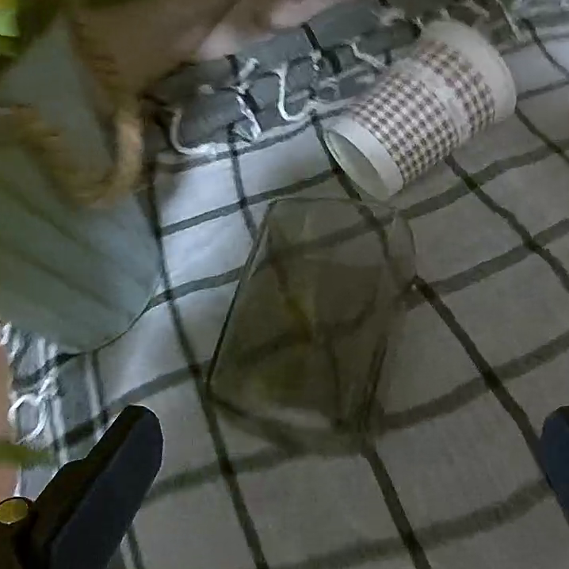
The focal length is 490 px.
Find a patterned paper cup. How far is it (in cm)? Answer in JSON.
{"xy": [455, 84], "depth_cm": 23.3}
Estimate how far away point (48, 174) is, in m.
0.164
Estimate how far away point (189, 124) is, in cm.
31.1
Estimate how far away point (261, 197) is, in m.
0.290
